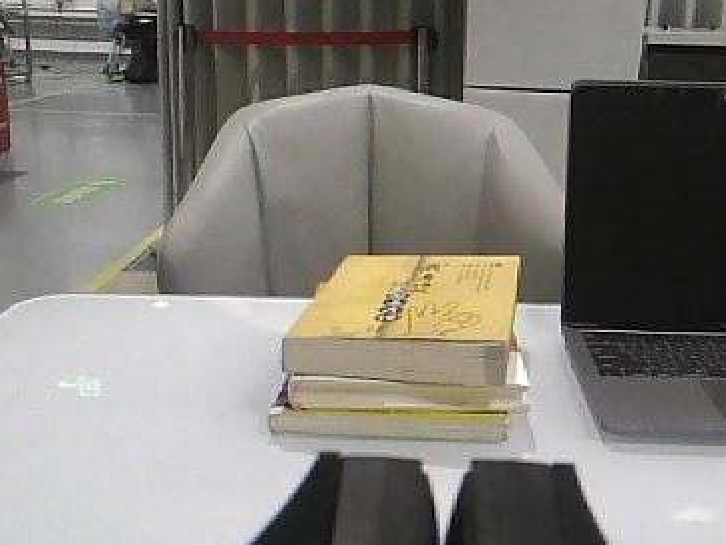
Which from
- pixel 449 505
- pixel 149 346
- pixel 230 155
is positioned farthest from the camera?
pixel 230 155

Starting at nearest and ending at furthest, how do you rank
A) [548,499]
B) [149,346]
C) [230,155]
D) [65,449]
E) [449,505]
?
1. [548,499]
2. [449,505]
3. [65,449]
4. [149,346]
5. [230,155]

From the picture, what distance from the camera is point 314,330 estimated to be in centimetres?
64.2

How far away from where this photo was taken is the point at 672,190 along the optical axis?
80.7cm

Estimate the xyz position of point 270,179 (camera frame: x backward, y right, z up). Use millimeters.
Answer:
(-1165, -106, 107)

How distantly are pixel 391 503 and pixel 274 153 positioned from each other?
1081mm

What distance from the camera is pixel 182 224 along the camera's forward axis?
43.12 inches

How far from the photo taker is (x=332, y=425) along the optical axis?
63.1cm

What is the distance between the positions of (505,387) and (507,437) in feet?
0.114

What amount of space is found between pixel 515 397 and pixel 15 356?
38.9 centimetres

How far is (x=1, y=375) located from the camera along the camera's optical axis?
29.07 inches

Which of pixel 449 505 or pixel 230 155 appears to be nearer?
pixel 449 505

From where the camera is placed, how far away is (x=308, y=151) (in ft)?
3.872

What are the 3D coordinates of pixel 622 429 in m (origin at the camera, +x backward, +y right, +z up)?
(-0.623, 0.167, -0.101)

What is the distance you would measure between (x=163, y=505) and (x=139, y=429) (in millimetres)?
105

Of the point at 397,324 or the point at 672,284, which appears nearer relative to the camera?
the point at 397,324

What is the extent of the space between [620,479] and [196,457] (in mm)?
257

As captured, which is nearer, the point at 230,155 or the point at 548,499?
the point at 548,499

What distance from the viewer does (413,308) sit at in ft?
2.234

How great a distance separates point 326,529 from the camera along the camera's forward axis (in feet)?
0.326

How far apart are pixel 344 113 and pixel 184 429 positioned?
0.636 meters

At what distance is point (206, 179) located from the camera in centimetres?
113.3

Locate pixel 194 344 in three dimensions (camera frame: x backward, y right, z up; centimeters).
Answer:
(-80.1, -13.4, -5.8)
